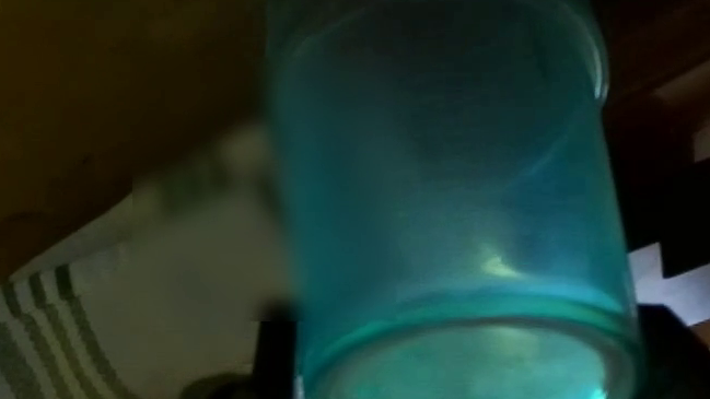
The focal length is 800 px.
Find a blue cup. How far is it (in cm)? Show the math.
Location: (439, 57)
Edges: (283, 172), (602, 135)
Size in the image = √((602 - 283)² + (172 - 135)²) = 321 px
Actual size ≈ 6.4 cm
Distance from the camera = focal length × actual size / size in the image = 800 × 6.4 / 321 = 16.0 cm
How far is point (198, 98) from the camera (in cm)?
42.7
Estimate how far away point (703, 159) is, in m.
0.324
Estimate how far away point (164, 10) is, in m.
0.380
